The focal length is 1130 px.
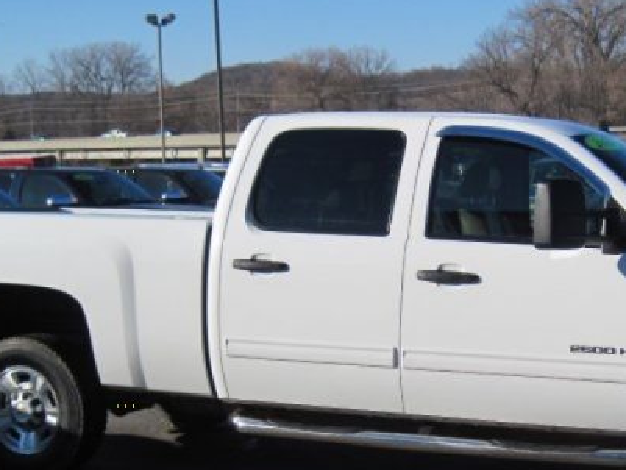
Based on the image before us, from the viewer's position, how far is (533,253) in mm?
5276

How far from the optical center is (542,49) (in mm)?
42884

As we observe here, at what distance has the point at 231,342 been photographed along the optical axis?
19.3 feet

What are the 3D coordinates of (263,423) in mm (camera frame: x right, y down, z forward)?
(-262, 990, 5924)

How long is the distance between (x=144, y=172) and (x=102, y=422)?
42.3ft

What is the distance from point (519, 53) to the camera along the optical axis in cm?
4280

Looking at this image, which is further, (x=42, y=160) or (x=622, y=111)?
(x=622, y=111)

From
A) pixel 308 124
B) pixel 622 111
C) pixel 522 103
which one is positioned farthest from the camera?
pixel 622 111

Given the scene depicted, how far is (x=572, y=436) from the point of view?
529 cm

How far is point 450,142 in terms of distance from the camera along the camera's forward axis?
564 centimetres

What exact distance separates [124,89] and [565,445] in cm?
7299

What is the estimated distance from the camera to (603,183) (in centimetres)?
533

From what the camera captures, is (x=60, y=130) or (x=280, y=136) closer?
(x=280, y=136)

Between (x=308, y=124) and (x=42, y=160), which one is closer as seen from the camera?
(x=308, y=124)

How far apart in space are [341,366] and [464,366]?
649 millimetres

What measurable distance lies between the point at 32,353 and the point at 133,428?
68.3 inches

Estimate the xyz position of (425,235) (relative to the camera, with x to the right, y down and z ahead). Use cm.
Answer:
(55, 0, 550)

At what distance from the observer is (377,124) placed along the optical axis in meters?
5.87

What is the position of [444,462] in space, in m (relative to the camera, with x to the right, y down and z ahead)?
(0.79, 1.39, 6.78)

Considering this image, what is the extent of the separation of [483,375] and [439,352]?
9.6 inches

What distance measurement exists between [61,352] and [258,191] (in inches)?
61.8

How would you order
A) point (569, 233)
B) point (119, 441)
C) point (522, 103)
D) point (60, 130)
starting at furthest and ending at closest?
point (60, 130), point (522, 103), point (119, 441), point (569, 233)

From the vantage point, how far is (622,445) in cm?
523
